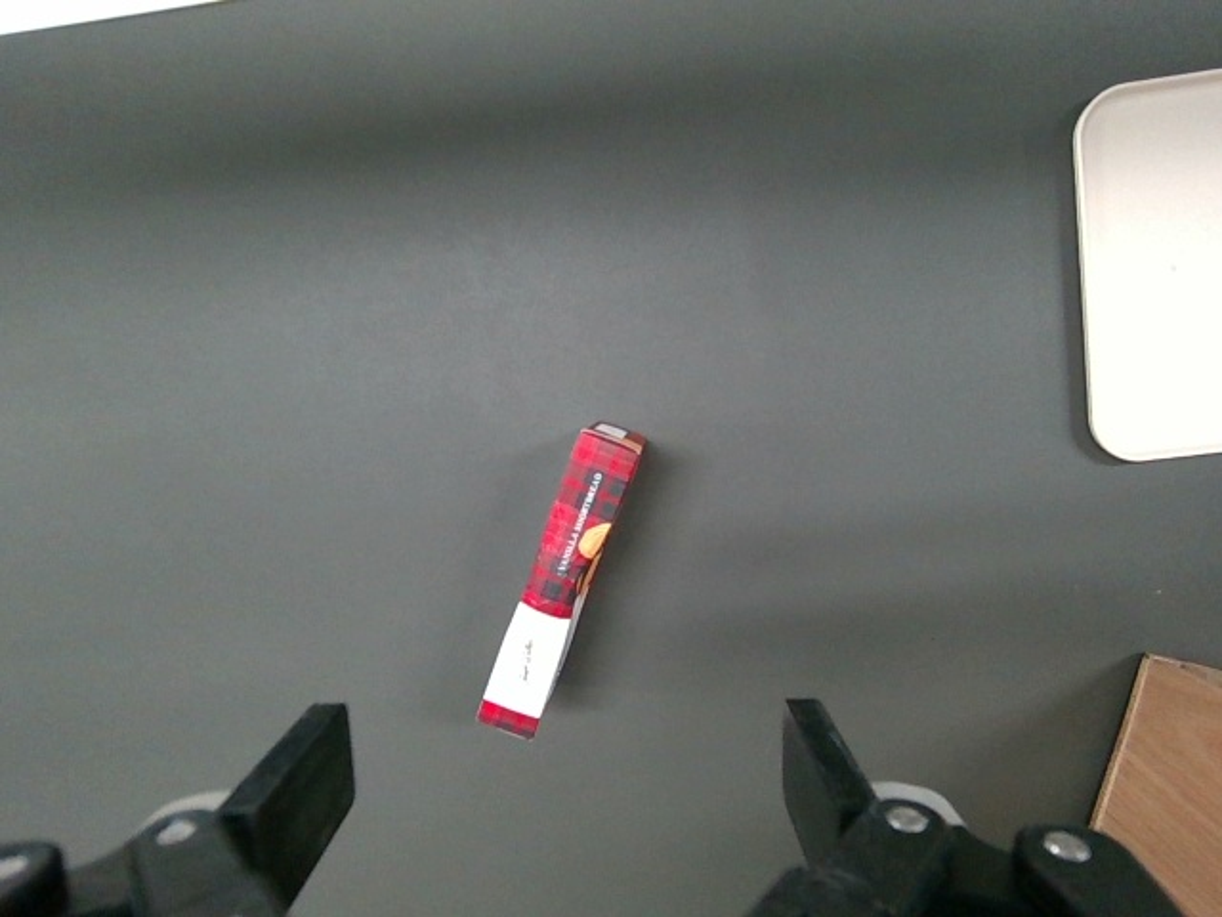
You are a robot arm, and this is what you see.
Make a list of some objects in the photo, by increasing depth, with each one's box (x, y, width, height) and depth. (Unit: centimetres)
1. red and white box: [477, 422, 168, 317]; 48.0 cm
2. white plastic tray: [1075, 71, 147, 389]; 51.6 cm

